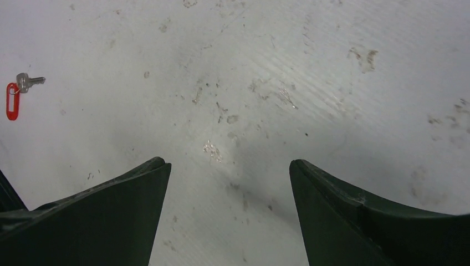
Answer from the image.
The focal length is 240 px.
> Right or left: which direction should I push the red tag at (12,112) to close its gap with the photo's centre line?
right
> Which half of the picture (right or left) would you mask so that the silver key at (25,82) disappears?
left
